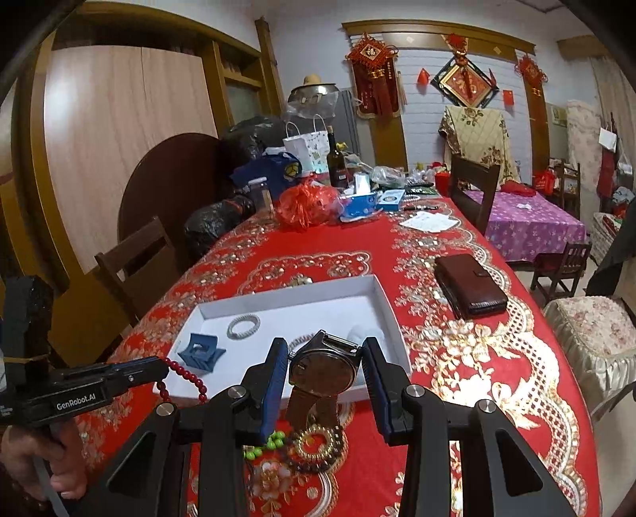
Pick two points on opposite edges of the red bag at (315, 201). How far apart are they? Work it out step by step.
True size ≈ 21.8 cm
Edges: (276, 212), (338, 196)
Size in pixels = √((338 - 276)² + (212 - 196)²) = 64 px
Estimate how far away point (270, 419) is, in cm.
7.5
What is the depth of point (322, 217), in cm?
77.6
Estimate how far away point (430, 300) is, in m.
0.369
